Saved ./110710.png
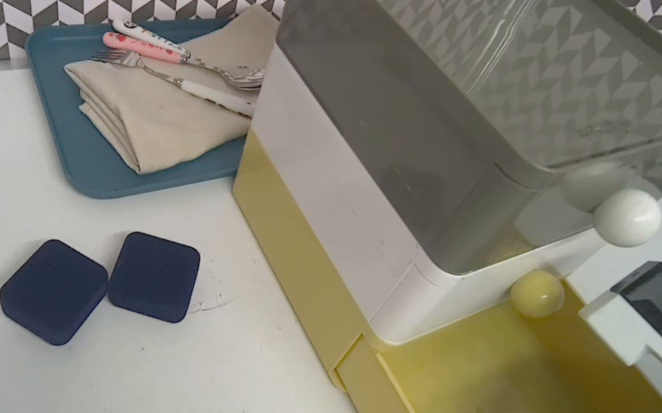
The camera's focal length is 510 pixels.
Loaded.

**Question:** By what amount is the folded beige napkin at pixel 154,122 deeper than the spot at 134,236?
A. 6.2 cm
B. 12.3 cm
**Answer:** A

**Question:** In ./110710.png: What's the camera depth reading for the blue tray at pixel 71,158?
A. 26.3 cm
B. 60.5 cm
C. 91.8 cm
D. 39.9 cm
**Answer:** D

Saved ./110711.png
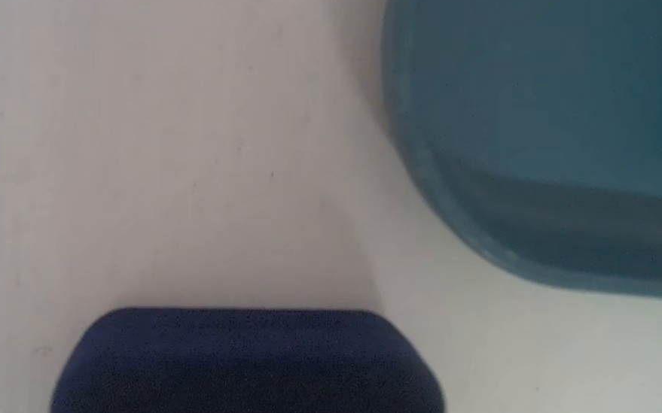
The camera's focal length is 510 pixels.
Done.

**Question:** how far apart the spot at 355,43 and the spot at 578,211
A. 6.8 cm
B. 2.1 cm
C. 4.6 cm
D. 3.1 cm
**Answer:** C

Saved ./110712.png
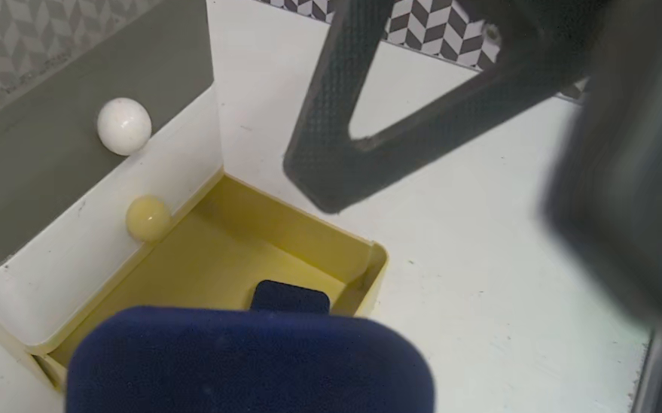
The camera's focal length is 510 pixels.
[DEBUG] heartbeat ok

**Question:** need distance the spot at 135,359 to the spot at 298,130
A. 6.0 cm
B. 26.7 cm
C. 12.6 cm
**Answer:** A

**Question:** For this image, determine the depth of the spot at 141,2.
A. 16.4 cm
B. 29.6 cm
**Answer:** B

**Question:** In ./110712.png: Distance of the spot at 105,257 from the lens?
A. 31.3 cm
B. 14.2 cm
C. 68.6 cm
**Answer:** A

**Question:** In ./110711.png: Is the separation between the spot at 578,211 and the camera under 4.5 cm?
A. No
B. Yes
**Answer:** A

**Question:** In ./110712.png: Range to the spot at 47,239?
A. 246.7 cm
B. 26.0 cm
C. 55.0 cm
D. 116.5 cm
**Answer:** B

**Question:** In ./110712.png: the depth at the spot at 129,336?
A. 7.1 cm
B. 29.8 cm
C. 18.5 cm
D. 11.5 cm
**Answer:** A

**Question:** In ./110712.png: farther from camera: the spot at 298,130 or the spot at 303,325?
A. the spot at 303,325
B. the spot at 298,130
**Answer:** B

